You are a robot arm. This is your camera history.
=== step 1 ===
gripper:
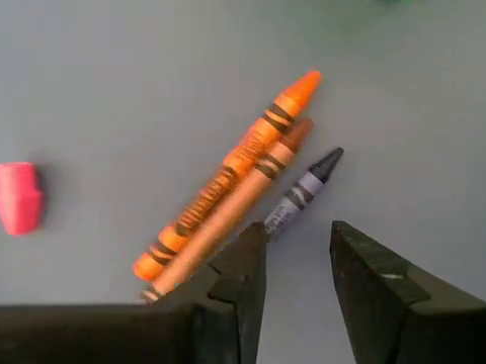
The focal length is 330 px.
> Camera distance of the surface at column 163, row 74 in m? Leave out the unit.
0.119
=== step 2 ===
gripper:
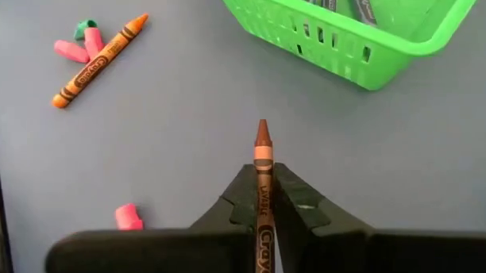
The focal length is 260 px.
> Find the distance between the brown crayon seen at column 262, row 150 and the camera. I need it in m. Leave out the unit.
0.107
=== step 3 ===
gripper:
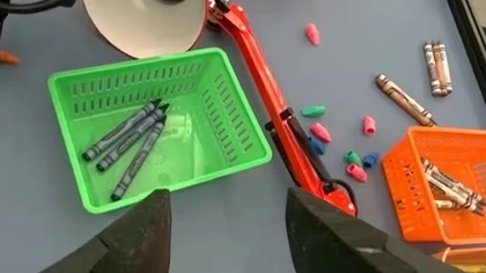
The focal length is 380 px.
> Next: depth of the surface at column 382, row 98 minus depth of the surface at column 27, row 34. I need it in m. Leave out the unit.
0.145
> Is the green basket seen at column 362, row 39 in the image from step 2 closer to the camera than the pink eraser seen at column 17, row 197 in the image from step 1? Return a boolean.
true
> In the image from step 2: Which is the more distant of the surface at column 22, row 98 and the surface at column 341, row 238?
surface at column 22, row 98
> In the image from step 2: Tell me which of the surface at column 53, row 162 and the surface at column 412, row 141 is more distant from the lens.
surface at column 53, row 162
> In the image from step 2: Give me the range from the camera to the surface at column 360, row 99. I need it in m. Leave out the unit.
0.138
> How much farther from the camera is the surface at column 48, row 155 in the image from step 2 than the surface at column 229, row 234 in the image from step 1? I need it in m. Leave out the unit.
0.062
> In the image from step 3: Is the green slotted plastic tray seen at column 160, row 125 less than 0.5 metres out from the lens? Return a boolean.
true
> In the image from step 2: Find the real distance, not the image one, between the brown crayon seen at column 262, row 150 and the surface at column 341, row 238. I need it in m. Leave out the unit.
0.060
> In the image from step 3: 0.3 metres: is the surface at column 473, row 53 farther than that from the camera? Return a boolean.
true
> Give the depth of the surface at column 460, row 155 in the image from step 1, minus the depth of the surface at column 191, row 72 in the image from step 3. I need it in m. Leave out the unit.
-0.232
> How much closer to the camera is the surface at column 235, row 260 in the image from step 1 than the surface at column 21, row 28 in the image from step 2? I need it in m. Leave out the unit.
0.154
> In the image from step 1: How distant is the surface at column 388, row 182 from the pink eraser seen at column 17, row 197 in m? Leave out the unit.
0.127
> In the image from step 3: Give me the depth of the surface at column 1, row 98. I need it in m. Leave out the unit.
0.298
